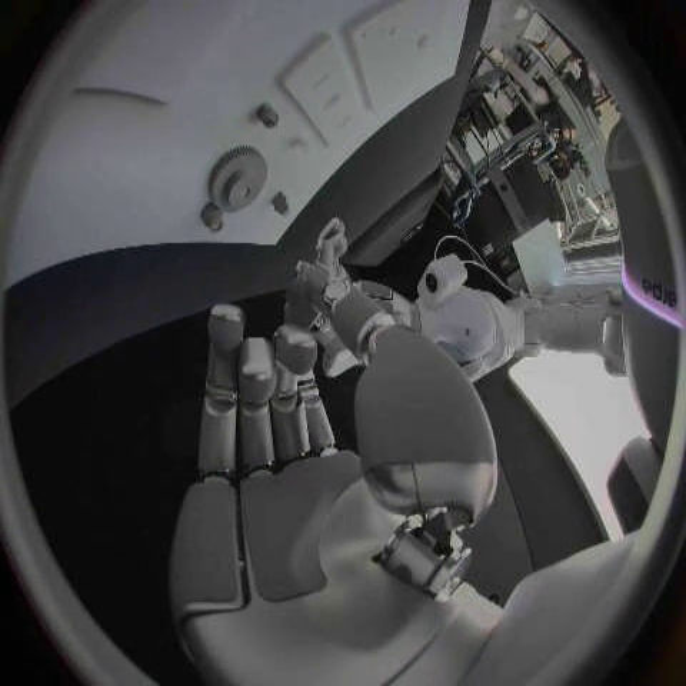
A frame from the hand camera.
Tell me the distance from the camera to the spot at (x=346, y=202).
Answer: About 15 in.
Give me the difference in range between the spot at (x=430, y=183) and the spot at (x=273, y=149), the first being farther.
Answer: About 24 in.
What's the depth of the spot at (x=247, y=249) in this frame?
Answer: About 11 in.
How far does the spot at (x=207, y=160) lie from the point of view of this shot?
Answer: About 4 in.
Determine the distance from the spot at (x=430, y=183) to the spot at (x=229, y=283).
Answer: About 38 in.
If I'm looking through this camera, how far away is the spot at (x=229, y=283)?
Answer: About 13 in.
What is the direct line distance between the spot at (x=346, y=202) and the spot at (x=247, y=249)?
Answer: About 9 in.
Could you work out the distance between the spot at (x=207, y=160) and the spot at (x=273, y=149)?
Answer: About 3 in.
